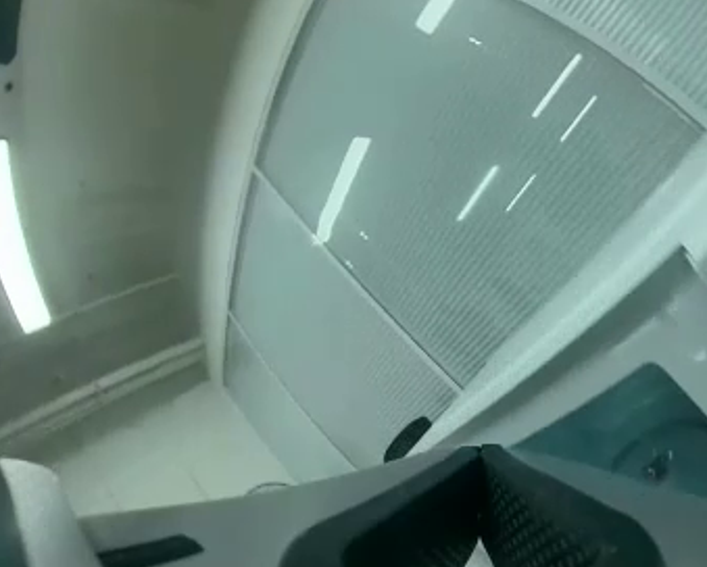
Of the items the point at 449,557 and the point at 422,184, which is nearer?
the point at 449,557

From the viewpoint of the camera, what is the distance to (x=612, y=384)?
106mm

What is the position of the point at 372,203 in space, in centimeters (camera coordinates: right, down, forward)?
(6.2, -30.1, 119.3)

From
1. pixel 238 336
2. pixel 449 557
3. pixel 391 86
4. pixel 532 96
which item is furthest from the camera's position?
pixel 238 336

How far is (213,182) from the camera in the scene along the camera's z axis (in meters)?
2.214

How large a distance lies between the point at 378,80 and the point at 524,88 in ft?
1.784

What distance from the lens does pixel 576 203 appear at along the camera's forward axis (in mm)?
661

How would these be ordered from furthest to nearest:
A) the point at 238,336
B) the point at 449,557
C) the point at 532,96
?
1. the point at 238,336
2. the point at 532,96
3. the point at 449,557

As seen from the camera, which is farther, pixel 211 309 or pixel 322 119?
pixel 211 309

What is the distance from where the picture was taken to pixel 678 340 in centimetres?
7.9

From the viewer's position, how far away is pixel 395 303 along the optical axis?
123.6 centimetres

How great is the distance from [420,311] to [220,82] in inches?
78.17

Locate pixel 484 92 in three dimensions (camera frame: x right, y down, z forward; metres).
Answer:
(0.337, -0.561, 0.773)

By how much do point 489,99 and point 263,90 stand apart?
4.186ft

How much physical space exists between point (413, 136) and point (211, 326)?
8.126 feet

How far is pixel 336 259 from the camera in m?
1.421

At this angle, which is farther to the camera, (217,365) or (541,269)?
(217,365)

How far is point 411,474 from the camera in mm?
81

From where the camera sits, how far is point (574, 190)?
0.657m

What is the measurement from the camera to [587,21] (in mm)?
511

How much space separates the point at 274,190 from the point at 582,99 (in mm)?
1437

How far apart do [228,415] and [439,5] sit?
3.348m

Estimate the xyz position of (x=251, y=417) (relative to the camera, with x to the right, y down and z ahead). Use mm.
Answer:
(-965, 1172, 2843)
